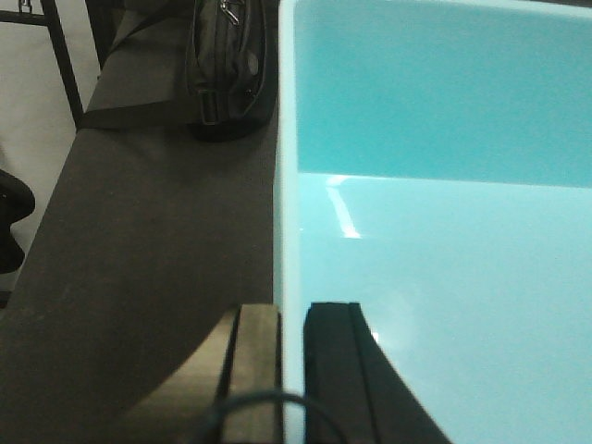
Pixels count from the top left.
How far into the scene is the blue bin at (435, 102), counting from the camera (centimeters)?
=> approx. 19.9 centimeters
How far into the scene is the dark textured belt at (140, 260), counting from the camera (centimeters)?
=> approx. 50.8 centimeters
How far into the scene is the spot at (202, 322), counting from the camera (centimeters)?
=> approx. 58.4 centimeters
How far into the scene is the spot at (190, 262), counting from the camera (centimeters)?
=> approx. 52.3 centimeters
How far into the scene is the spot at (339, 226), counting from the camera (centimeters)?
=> approx. 22.4 centimeters
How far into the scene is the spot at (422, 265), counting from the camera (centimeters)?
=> approx. 21.7 centimeters
